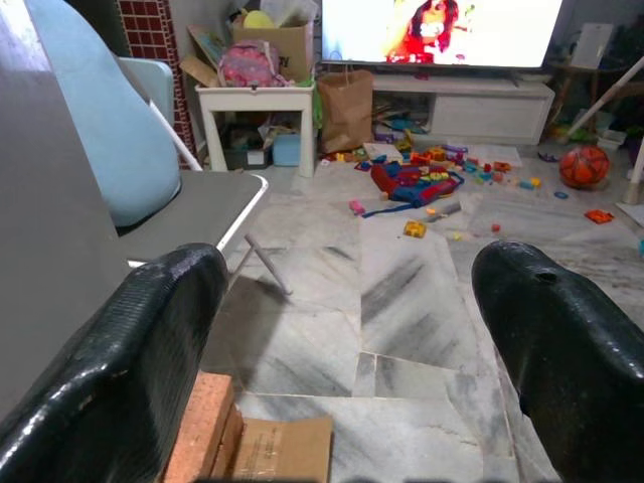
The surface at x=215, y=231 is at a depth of 79.3 cm.
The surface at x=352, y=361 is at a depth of 101.9 cm.
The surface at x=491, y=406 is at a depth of 92.1 cm.
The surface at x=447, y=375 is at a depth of 98.6 cm.
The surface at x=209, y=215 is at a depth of 83.6 cm.
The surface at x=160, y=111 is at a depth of 103.3 cm.
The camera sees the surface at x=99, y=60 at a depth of 79.0 cm.
